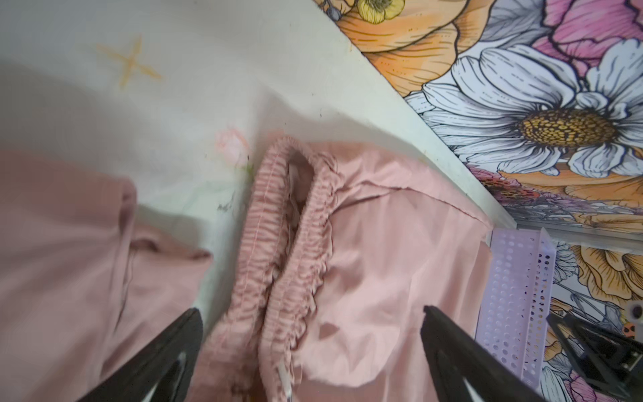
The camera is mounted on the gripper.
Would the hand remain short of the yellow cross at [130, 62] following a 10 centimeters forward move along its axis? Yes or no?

No.

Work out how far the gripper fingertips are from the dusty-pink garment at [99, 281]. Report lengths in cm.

10.0

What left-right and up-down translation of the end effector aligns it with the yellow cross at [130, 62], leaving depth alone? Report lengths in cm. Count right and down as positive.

[-10.2, -9.3]

